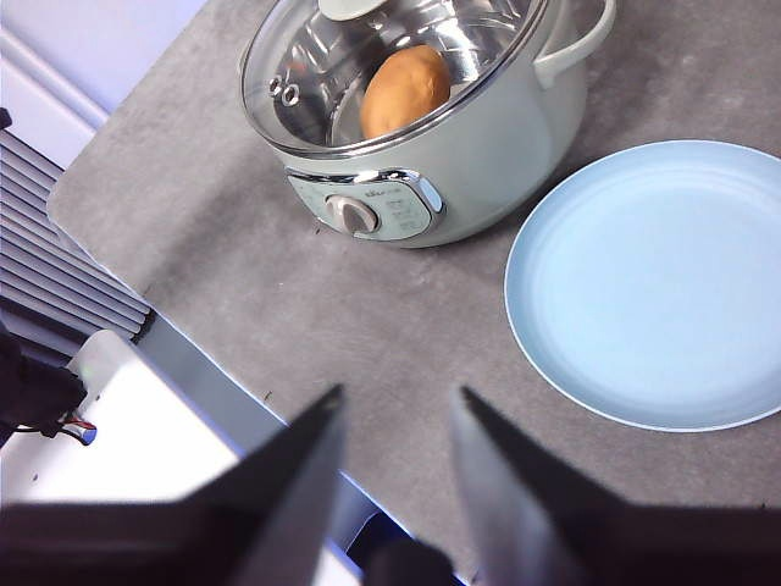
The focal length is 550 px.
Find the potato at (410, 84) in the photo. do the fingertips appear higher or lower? The fingertips are lower in the photo.
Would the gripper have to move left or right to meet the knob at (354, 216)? Looks like left.
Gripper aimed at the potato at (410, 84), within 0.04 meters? no
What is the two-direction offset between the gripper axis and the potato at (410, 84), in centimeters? Move 0.8 centimeters right and 6.7 centimeters up.
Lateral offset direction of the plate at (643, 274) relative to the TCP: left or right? That's right.
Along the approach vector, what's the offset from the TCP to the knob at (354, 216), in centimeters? 26.1 centimeters forward.
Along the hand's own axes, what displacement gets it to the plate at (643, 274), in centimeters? The gripper should go 16.3 centimeters right, 5.0 centimeters down and 23.2 centimeters forward.
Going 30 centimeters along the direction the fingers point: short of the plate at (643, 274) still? no
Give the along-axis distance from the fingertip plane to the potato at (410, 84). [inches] 12.1 inches.
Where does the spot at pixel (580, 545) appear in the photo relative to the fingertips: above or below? In the photo, the spot at pixel (580, 545) is below the fingertips.
